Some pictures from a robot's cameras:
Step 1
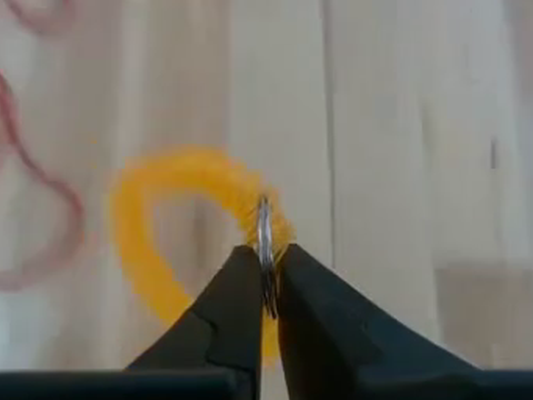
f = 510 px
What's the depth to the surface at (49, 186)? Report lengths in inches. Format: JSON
{"result_in": 7.4}
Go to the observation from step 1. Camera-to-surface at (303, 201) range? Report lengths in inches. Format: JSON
{"result_in": 8.2}
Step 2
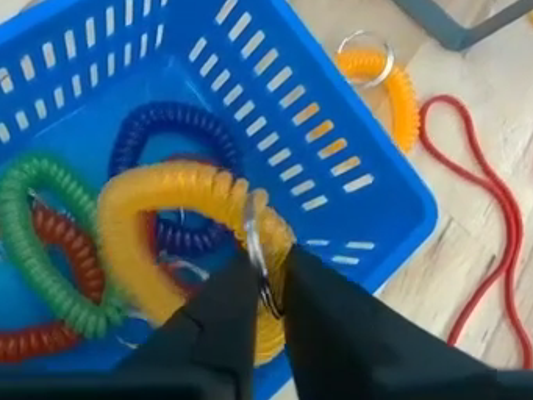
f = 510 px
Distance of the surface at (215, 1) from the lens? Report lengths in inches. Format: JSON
{"result_in": 6.2}
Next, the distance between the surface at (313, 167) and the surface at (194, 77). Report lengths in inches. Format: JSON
{"result_in": 2.3}
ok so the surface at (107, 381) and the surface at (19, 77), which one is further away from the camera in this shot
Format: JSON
{"result": "surface at (19, 77)"}
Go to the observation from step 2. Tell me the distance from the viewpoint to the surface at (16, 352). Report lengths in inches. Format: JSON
{"result_in": 5.9}
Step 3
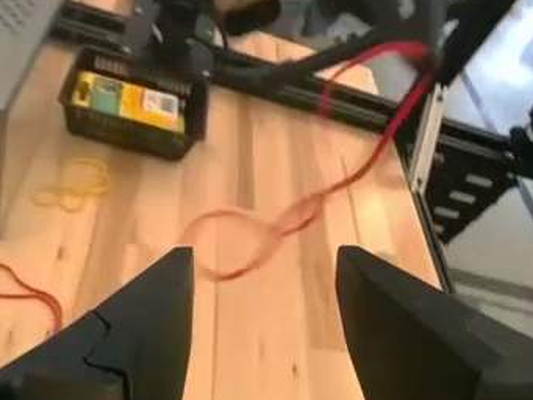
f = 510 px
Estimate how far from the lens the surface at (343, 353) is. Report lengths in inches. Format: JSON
{"result_in": 19.4}
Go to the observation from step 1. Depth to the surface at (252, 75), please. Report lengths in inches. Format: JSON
{"result_in": 8.5}
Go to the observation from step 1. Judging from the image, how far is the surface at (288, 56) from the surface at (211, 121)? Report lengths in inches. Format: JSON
{"result_in": 1.8}
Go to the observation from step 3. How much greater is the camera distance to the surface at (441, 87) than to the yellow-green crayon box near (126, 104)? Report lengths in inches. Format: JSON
{"result_in": 6.4}
